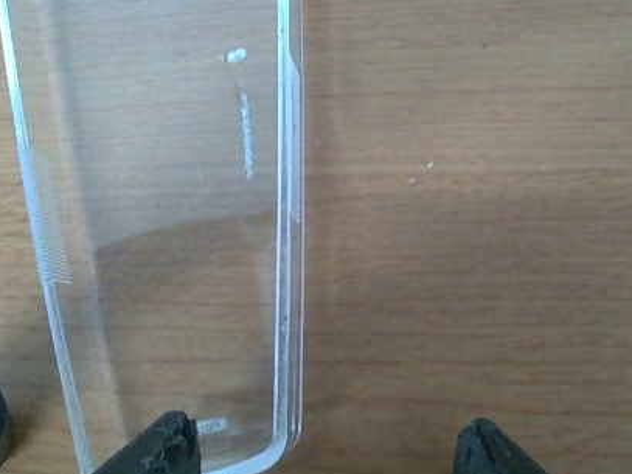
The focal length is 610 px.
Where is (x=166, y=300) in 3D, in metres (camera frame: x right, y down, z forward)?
(-0.030, 0.013, 0.124)

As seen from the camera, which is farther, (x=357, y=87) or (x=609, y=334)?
(x=357, y=87)

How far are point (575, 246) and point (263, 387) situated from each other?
62mm

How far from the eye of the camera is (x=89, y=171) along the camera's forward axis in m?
0.140

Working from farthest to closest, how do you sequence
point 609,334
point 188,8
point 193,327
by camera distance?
point 188,8, point 193,327, point 609,334

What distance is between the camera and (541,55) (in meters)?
0.119

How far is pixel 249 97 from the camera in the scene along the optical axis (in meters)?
0.134

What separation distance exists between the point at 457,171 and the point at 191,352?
6.2 cm

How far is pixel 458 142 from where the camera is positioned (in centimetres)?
11.8

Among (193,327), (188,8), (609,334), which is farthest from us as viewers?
(188,8)

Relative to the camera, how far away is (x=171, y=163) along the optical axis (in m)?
0.135

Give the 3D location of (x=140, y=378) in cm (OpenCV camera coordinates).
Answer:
(-3.5, 2.8, 12.1)

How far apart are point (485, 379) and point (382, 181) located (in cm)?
4.2

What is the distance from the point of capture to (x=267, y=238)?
12.2 cm

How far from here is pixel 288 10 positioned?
0.454 feet

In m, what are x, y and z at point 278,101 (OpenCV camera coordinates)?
(-0.008, -0.029, 0.132)

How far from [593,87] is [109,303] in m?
0.106

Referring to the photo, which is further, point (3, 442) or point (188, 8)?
point (188, 8)

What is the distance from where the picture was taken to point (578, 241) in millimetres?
106

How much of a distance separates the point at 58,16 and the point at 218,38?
50mm

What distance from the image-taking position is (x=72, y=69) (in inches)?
5.99
